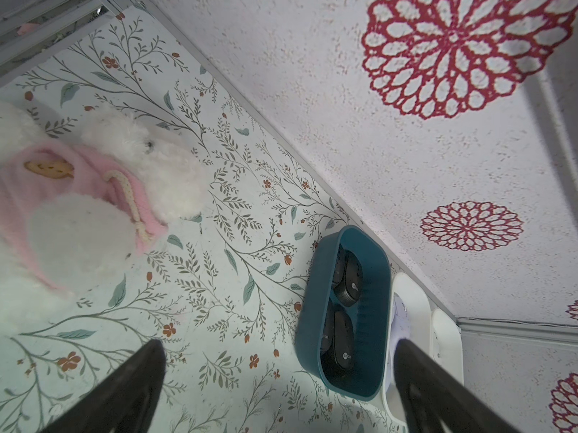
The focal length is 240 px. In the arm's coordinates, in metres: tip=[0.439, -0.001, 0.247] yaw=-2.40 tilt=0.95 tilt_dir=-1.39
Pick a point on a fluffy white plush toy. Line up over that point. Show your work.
Fluffy white plush toy: at (67, 209)
Going straight down, the gripper lands at: (156, 313)
Offset right in the image ~ -0.080 m
Offset up in the image ~ 0.059 m
Image right, in the arm's axes = (cos(yaw), sin(yaw)) = (cos(-2.40), sin(-2.40)) = (-0.737, -0.675)
Image up, in the arm's axes = (-sin(yaw), cos(yaw)) = (0.675, -0.737)
Move = offset right * image right + offset up * image up = -0.080 * (-0.737, -0.675) + 0.059 * (0.675, -0.737) = (0.099, 0.011) m
Target = tip + move = (0.439, -0.001) + (0.099, 0.011) = (0.538, 0.010) m
Length of the move = sqrt(0.099**2 + 0.011**2) = 0.100 m
Lined up to begin with (within 0.02 m)? 0.100 >= 0.02, so no
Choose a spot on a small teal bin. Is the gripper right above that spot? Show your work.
Small teal bin: at (358, 385)
Going straight down, the gripper lands at: (156, 313)
Offset right in the image ~ 0.309 m
Offset up in the image ~ -0.116 m
Image right, in the arm's axes = (cos(yaw), sin(yaw)) = (cos(-2.40), sin(-2.40)) = (-0.737, -0.675)
Image up, in the arm's axes = (-sin(yaw), cos(yaw)) = (0.675, -0.737)
Move = offset right * image right + offset up * image up = 0.309 * (-0.737, -0.675) + (-0.116) * (0.675, -0.737) = (-0.306, -0.123) m
Target = tip + move = (0.439, -0.001) + (-0.306, -0.123) = (0.133, -0.124) m
Length of the move = sqrt((-0.306)**2 + (-0.123)**2) = 0.330 m
Lined up (within 0.02 m)? 0.330 >= 0.02, so no
